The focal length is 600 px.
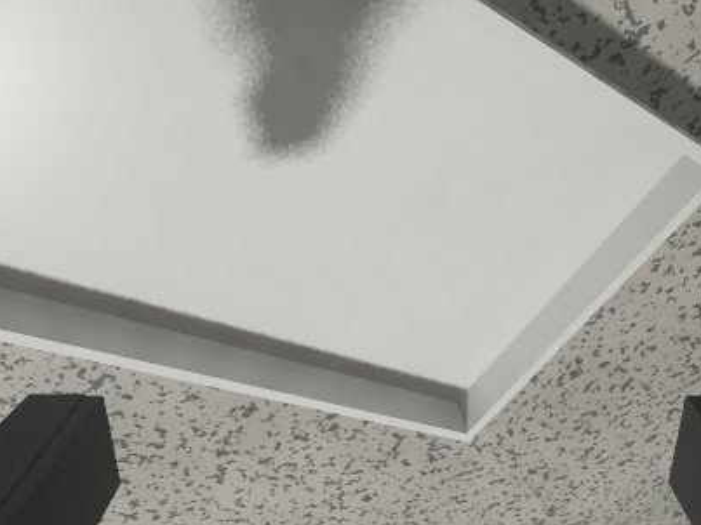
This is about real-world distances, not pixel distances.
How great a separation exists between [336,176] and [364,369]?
0.219ft

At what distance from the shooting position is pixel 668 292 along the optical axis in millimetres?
180

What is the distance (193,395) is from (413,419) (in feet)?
0.21

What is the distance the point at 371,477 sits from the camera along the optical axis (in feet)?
0.72

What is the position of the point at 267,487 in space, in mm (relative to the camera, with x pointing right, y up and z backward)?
(-27, -75, -213)

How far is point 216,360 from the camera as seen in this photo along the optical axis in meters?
0.16

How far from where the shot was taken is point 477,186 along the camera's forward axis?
141mm

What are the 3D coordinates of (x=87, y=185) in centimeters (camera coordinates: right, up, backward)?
(-5.4, 1.6, -12.7)

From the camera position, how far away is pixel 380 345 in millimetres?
171

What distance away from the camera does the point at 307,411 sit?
19.0 centimetres

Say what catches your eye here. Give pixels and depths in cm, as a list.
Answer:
- tray [213,119]: 12.1 cm

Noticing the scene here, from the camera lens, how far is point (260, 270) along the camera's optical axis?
148 mm

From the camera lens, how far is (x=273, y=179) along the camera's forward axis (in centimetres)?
13.2
